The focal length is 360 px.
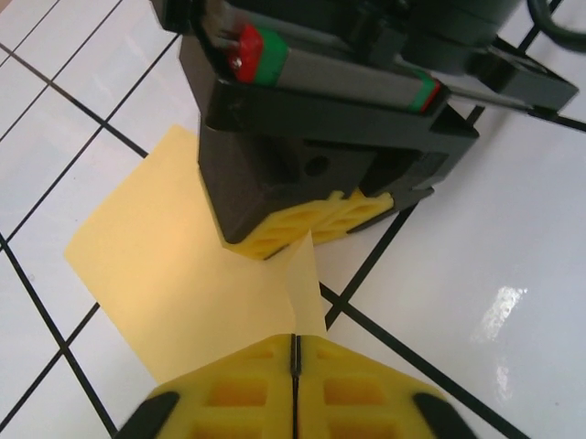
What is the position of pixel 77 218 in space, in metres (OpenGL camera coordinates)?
(-0.126, 0.002, -0.211)

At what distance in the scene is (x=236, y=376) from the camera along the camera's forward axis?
0.230 ft

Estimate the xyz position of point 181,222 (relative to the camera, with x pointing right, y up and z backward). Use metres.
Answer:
(-0.054, -0.001, -0.178)

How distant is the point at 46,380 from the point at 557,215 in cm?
22.8

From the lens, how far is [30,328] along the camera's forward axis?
0.19 metres

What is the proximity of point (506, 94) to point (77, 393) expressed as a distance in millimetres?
200

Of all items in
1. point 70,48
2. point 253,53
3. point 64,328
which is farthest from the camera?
point 70,48

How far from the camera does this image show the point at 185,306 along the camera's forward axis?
159 millimetres

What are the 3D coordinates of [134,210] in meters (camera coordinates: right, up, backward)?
(-0.085, 0.006, -0.195)

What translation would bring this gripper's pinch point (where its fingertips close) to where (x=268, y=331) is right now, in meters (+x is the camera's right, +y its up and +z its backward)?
(-0.010, -0.008, -0.046)

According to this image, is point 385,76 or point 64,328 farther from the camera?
point 64,328

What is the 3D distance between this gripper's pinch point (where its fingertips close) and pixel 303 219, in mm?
36

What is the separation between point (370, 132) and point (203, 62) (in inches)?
1.31

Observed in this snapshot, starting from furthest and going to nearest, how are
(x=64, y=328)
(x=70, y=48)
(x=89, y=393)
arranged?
(x=70, y=48) > (x=64, y=328) > (x=89, y=393)

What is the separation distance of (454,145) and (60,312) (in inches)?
7.86

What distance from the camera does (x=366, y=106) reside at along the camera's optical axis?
6.5cm

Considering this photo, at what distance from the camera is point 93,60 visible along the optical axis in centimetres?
27.6

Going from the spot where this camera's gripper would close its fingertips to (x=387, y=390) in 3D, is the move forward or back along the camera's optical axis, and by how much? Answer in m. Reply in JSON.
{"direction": "back", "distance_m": 0.029}

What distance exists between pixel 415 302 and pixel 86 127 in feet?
0.78

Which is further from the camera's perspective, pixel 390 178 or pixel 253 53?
pixel 390 178

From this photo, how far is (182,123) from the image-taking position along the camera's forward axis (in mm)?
207

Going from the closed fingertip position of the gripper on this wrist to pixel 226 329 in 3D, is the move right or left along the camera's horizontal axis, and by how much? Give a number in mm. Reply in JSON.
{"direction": "left", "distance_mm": 28}

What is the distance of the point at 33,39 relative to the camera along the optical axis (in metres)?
0.34

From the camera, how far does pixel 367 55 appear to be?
61 millimetres

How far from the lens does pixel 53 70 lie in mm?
295

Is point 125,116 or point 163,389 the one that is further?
point 125,116
